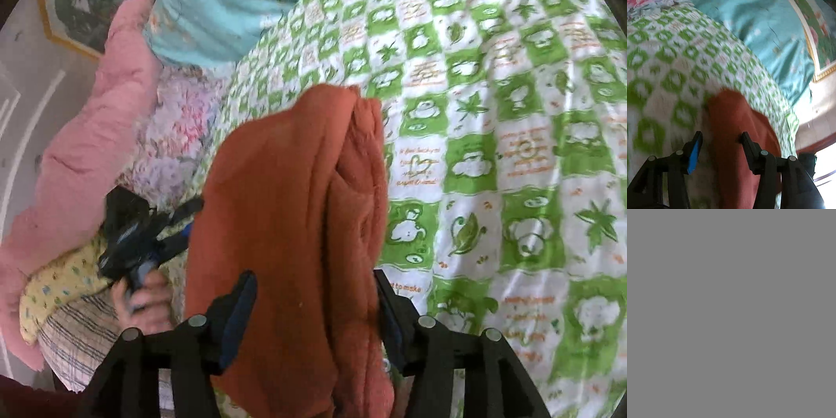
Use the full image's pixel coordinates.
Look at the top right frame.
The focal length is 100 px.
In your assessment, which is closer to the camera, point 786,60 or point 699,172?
point 699,172

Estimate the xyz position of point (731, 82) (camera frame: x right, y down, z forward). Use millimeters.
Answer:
(2, -62, 276)

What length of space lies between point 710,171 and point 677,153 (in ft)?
0.27

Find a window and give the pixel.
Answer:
[833,160]

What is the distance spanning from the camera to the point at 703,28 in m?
0.22

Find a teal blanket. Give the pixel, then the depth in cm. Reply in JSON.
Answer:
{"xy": [772, 40], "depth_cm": 32.8}

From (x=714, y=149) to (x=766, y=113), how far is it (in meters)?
0.35

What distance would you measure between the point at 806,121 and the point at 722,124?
2.05 m

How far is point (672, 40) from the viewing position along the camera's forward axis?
15.5cm

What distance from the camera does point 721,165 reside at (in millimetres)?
120

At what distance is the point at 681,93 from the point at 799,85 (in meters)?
0.69

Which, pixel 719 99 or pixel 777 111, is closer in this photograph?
pixel 719 99

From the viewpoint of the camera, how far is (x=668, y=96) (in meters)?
0.12

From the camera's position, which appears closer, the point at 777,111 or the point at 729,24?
the point at 729,24

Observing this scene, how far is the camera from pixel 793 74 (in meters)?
0.46

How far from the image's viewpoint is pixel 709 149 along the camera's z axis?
143mm

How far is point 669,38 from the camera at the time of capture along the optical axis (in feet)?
0.49

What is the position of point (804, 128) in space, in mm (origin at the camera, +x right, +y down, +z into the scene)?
(1550, 462, 1625)

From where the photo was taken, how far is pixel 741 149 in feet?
0.39
